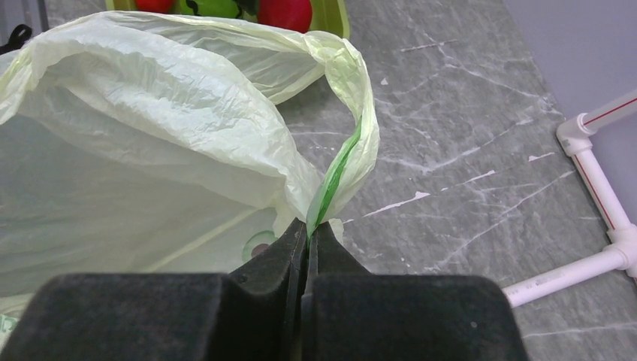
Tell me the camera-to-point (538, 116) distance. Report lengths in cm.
around 51.3 centimetres
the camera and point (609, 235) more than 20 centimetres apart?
yes
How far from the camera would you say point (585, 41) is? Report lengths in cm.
around 46.2 centimetres
